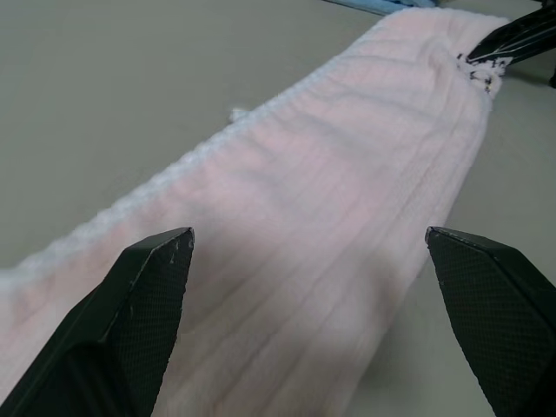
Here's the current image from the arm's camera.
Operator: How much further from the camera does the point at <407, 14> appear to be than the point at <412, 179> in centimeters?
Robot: 13.2
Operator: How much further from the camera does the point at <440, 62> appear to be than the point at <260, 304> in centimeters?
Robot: 13.7
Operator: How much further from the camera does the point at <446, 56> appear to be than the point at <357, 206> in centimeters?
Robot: 10.8
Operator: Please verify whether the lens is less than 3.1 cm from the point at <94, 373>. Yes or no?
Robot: no
